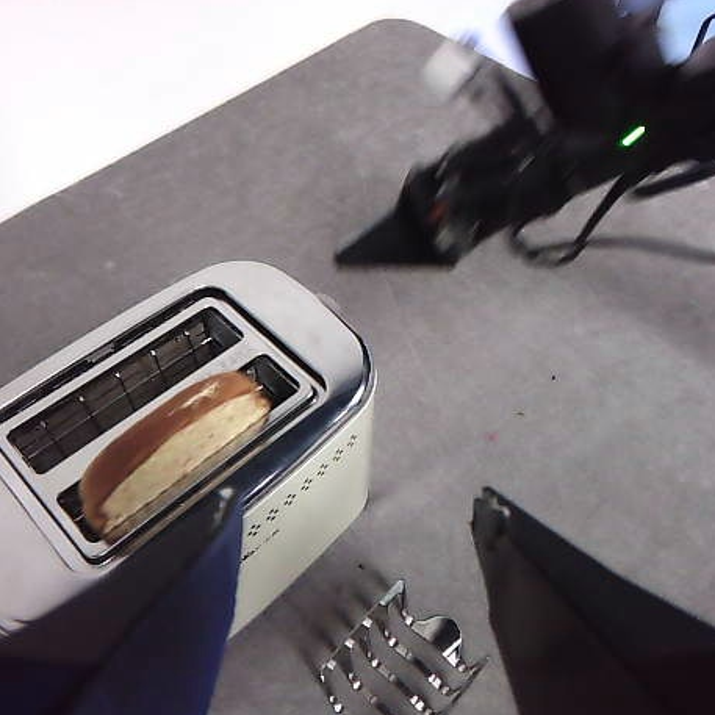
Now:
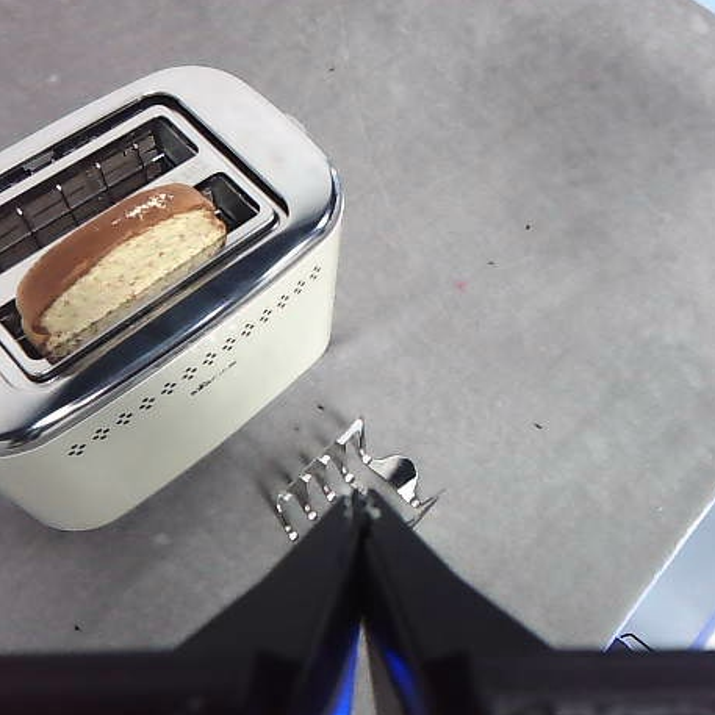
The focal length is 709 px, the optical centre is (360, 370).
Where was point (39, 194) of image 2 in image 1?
[100, 382]
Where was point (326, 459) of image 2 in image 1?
[368, 622]
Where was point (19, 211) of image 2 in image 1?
[81, 399]
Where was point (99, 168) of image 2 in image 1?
[154, 354]
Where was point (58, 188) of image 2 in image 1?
[117, 375]
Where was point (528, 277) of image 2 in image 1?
[558, 427]
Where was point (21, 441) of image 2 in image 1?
hidden
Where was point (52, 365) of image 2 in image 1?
[109, 546]
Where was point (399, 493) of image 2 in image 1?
[445, 657]
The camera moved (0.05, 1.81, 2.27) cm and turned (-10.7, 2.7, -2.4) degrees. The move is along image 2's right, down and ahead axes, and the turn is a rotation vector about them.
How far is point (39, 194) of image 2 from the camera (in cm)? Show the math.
Same point in image 1: (100, 382)
Lens distortion: small
Corrected for the turn = (100, 382) rotated by (10.7, -2.7, 2.4) degrees = (59, 235)
Disparity in y = 235 - 194 = 41 px
Pixels from centre = 235 - 370 = -135 px
Depth = (focal length × move down - pixels from centre × move ahead) / disparity = (709 × 1.81 - (-135) × 2.27) / 41 = (1283.29 - (-306.45)) / 41 = 1589.74 / 41 = 38.8 cm
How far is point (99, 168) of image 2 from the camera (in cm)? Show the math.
Same point in image 1: (154, 354)
Lens distortion: small
Corrected for the turn = (154, 354) rotated by (10.7, -2.7, 2.4) degrees = (116, 208)
Disparity in y = 208 - 168 = 40 px
Pixels from centre = 208 - 370 = -162 px
Depth = (focal length × move down - pixels from centre × move ahead) / disparity = (709 × 1.81 - (-162) × 2.27) / 40 = (1283.29 - (-367.74)) / 40 = 1651.03 / 40 = 41.3 cm
